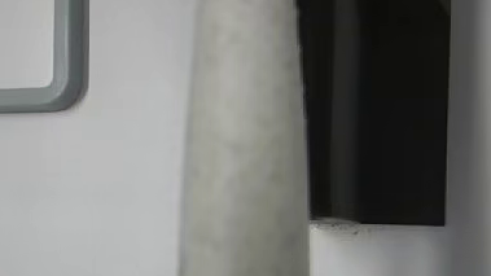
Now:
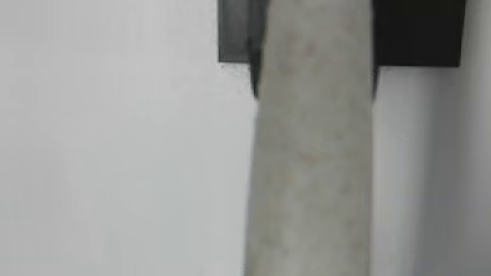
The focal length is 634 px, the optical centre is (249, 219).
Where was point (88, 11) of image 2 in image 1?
[113, 166]
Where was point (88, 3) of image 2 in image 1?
[113, 159]
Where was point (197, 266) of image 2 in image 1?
out of view
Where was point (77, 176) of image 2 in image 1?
out of view
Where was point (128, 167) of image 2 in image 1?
out of view
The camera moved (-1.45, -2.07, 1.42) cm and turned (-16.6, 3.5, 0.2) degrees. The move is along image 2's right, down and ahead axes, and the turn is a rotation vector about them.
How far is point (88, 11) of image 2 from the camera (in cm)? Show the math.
Same point in image 1: (113, 166)
Lens distortion: small
Without the rotation = (113, 166) rotated by (16.6, -3.5, -0.2) degrees = (60, -31)
Parallax in y = -31 - 11 = -42 px
Pixels from centre = -31 - 219 = -250 px
Depth = (focal length * move down - pixels from centre * move ahead) / parallax = (634 * (-2.07) - (-250) * 1.42) / (-42) = (-1312.38 - (-355)) / (-42) = -957.38 / (-42) = 22.8 cm
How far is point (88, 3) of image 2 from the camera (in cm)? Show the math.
Same point in image 1: (113, 159)
Lens distortion: small
Without the rotation = (113, 159) rotated by (16.6, -3.5, -0.2) degrees = (59, -39)
Parallax in y = -39 - 3 = -42 px
Pixels from centre = -39 - 219 = -258 px
Depth = (focal length * move down - pixels from centre * move ahead) / parallax = (634 * (-2.07) - (-258) * 1.42) / (-42) = (-1312.38 - (-366.36)) / (-42) = -946.02 / (-42) = 22.5 cm
